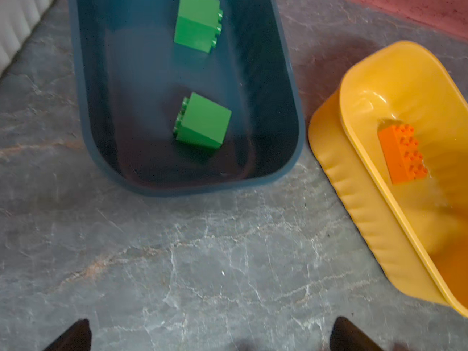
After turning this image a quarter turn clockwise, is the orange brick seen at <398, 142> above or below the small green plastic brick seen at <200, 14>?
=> below
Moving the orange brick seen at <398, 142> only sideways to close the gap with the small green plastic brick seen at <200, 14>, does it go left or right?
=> left
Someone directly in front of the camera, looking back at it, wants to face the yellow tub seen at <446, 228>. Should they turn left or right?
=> left
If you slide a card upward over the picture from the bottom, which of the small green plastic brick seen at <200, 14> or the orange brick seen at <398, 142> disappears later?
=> the small green plastic brick
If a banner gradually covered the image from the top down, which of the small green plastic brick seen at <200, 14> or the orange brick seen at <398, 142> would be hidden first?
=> the small green plastic brick
